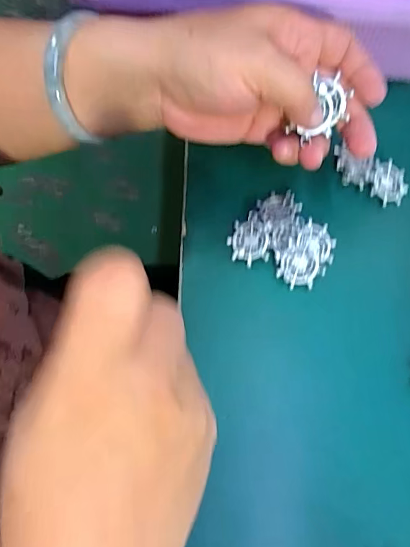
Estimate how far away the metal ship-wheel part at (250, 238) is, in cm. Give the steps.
Edge pixels: (249, 211), (249, 267)
Physical size ≈ 3.8 cm
Size in pixels = 267 - 211 = 56 px
Focal length ≈ 410 px
Distance = focal length * physical size / size in pixels = 410 * 3.8 / 56 = 27.8 cm
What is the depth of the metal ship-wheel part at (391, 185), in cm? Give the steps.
Edge pixels: (386, 160), (386, 206)
Physical size ≈ 3.4 cm
Size in pixels = 206 - 160 = 46 px
Distance = focal length * physical size / size in pixels = 410 * 3.4 / 46 = 30.3 cm
